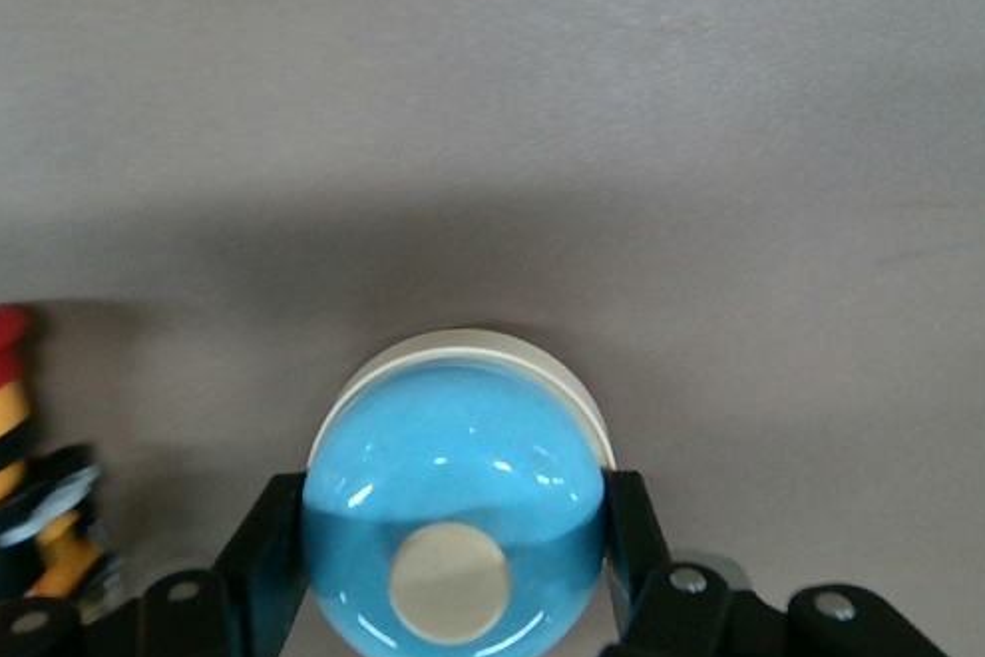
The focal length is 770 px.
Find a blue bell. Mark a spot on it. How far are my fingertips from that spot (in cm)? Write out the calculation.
Where the fingertips would meet: pixel (454, 506), depth: about 16.4 cm
Blue bell: pixel (454, 538), depth: about 12.3 cm
Ahead = object depth - fingertip depth = 12.3 - 16.4 = -4.1 cm
Right of the fingertips: about 0.3 cm
Down from the fingertips: about -1.0 cm
Distance = sqrt(ahead^2 + right^2 + down^2) = sqrt((-4.1)^2 + 0.3^2 + (-1.0)^2) = 4.2 cm
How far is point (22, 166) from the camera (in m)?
0.16
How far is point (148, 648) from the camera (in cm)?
9.8
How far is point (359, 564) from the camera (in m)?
0.13
